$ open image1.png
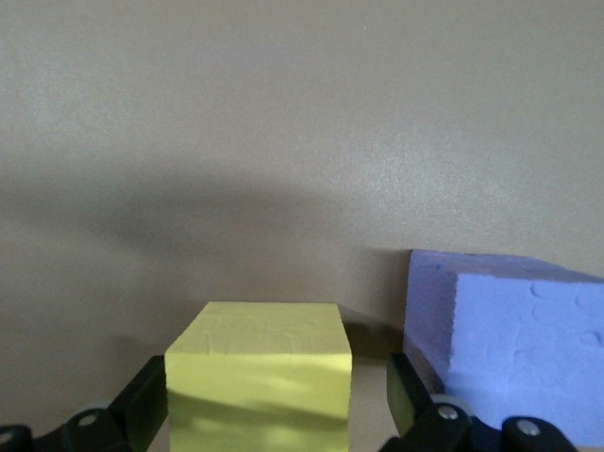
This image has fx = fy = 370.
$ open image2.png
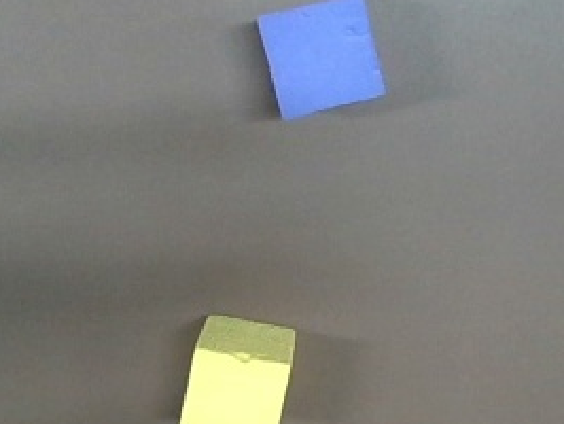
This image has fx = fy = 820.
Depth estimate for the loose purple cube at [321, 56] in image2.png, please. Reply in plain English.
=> The distance from the camera to the loose purple cube at [321, 56] in image2.png is 0.450 metres.
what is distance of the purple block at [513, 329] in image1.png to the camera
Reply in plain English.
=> The purple block at [513, 329] in image1.png appears at a camera distance of 0.121 metres.
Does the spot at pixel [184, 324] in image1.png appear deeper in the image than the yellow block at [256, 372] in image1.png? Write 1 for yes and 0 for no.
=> 1
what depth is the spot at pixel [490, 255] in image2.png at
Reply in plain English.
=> From the lens, the spot at pixel [490, 255] in image2.png is about 0.529 metres away.
